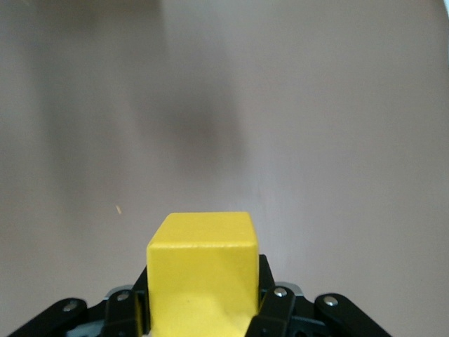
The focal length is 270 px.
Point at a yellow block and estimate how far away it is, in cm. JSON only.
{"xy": [203, 254], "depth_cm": 12.2}
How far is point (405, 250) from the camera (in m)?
0.384
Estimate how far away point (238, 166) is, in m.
0.379
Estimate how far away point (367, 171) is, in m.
0.378
